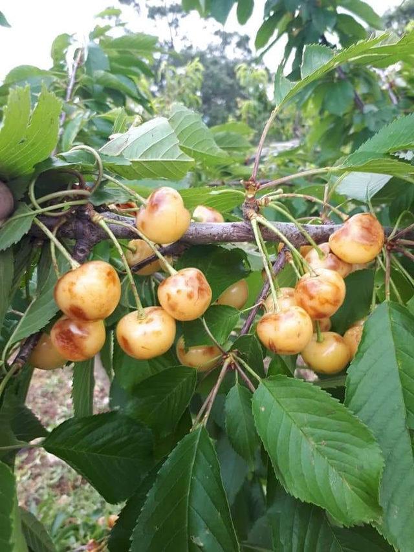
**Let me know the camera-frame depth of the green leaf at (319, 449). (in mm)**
213 mm

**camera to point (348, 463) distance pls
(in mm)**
208 mm

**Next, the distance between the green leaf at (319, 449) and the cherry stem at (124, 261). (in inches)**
3.6 in

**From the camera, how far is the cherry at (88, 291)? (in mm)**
214 mm

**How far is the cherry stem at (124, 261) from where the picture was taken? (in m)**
0.230 m

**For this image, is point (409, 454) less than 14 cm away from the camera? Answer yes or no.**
no

